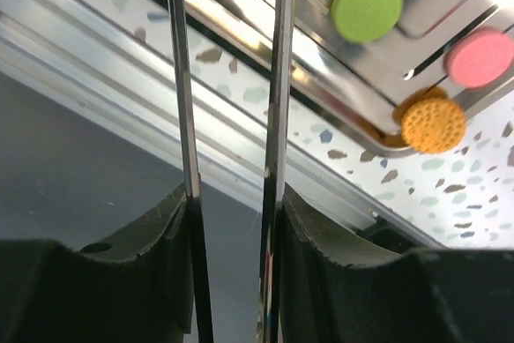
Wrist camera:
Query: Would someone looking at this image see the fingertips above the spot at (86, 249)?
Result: yes
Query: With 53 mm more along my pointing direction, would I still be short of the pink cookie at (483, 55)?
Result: yes
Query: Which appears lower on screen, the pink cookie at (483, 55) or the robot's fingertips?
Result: the robot's fingertips
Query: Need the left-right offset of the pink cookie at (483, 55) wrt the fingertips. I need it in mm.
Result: 180 mm right
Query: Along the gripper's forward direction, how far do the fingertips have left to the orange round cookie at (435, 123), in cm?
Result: 10.9 cm
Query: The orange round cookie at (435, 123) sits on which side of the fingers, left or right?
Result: right
